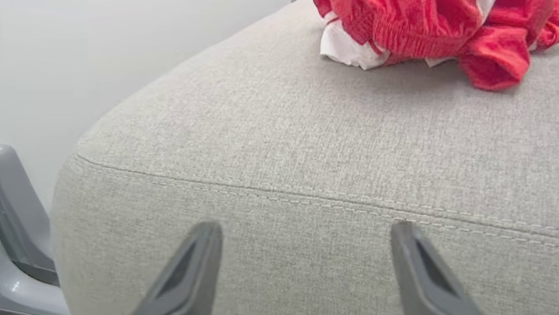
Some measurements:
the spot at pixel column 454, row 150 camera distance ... 24.6 cm.
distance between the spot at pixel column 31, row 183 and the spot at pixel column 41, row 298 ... 15.7 cm.
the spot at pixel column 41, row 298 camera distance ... 57.2 cm.
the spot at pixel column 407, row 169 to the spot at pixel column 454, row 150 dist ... 3.0 cm.
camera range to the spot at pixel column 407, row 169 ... 24.4 cm.
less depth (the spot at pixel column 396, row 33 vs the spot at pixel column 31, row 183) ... The spot at pixel column 396, row 33.
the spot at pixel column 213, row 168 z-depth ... 28.4 cm.
